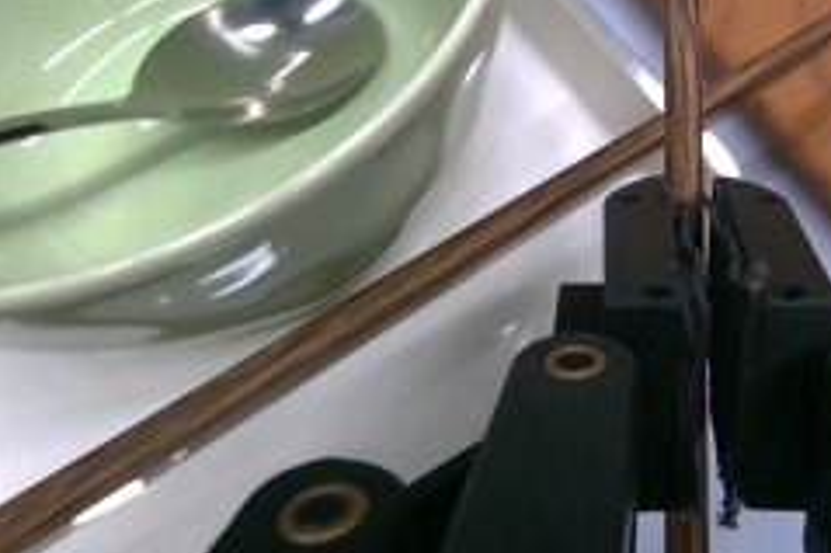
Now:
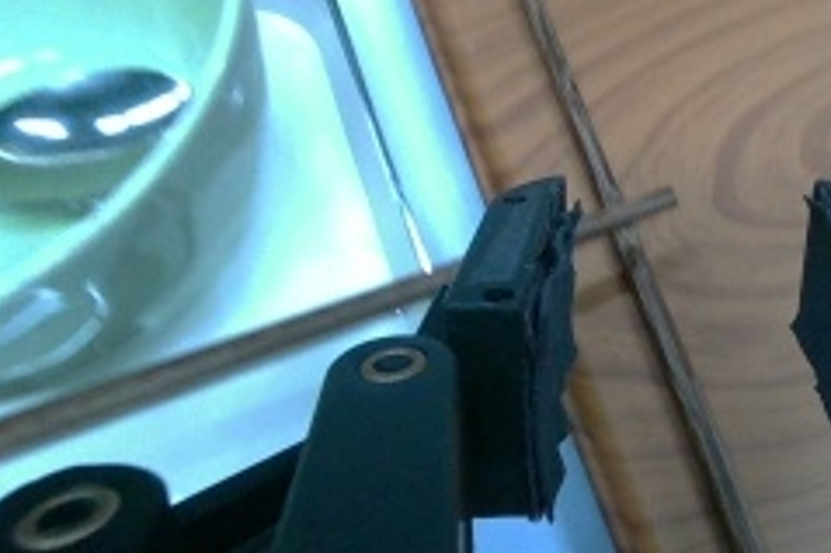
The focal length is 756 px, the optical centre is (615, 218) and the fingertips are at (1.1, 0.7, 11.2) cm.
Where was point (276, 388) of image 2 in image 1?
[531, 265]
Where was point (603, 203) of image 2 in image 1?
[791, 30]
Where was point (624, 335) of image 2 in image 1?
out of view
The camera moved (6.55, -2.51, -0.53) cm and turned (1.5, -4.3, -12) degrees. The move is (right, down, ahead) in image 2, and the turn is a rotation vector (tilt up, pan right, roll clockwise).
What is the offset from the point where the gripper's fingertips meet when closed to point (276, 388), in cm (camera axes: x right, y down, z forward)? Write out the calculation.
In image 1: (531, 265)
Lens distortion: small
With the camera's turn undone = (531, 265) rotated by (-1.5, 4.3, 12) degrees = (578, 272)
Parallax in x = 578 − 276 = 302 px
Pixels from centre = 578 − 615 = -37 px
Depth = (focal length × move right − pixels from centre × move ahead) / parallax = (756 × 6.55 − (-37) × (-0.53)) / 302 = (4951.8 − 19.61) / 302 = 4932.19 / 302 = 16.3 cm
Right of the camera = (x − centre x) × depth / focal length = (276 − 615) × 16.3 / 756 = -7.3 cm
Down from the camera = (y − centre y) × depth / focal length = (388 − 218) × 16.3 / 756 = 3.7 cm
From the fingertips = (right, down, depth) − fingertips = (-7.3, 3.7, 16.3) − (1.1, 0.7, 11.2) = (-8.4, 3.0, 5.1) cm
If I closed now, would that point be between the fingertips? no
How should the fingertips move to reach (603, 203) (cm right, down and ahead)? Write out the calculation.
In image 1: (791, 30)
Lens distortion: small
With the camera's turn undone = (791, 30) rotated by (-1.5, 4.3, 12) degrees = (885, 94)
Parallax in x = 885 − 603 = 282 px
Pixels from centre = 885 − 615 = 270 px
Depth = (focal length × move right − pixels from centre × move ahead) / parallax = (756 × 6.55 − 270 × (-0.53)) / 282 = (4951.8 − (-143.1)) / 282 = 5094.9 / 282 = 18.1 cm
Right of the camera = (x − centre x) × depth / focal length = (603 − 615) × 18.1 / 756 = -0.3 cm
Down from the camera = (y − centre y) × depth / focal length = (203 − 218) × 18.1 / 756 = -0.4 cm
From the fingertips = (right, down, depth) − fingertips = (-0.3, -0.4, 18.1) − (1.1, 0.7, 11.2) = (-1.4, -1.1, 6.9) cm
If I closed now, would that point be between the fingertips? no
